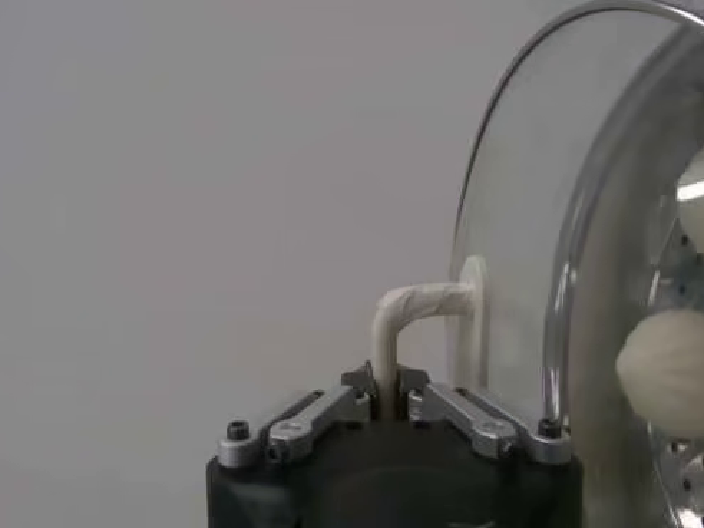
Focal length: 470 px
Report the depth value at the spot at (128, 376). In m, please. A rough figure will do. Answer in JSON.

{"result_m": 0.53}

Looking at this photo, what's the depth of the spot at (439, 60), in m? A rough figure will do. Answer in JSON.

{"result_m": 0.55}

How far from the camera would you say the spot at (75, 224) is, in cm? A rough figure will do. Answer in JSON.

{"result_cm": 54}

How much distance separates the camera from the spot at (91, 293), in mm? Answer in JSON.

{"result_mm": 535}

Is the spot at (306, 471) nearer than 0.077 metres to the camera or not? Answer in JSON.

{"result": false}

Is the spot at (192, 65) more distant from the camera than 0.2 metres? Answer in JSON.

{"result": true}

